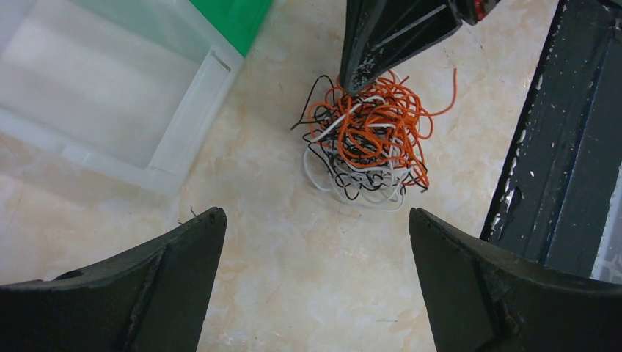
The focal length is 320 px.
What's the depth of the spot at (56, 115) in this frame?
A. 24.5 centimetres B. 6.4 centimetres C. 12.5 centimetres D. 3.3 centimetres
A. 24.5 centimetres
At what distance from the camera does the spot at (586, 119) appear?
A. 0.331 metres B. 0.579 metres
A. 0.331 metres
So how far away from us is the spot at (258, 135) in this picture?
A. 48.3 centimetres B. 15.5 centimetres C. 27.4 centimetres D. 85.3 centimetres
C. 27.4 centimetres
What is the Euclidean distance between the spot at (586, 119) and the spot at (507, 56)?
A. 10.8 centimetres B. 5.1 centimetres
A. 10.8 centimetres
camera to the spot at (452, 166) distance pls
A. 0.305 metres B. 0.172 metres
A. 0.305 metres
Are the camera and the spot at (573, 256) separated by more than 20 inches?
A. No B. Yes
A. No
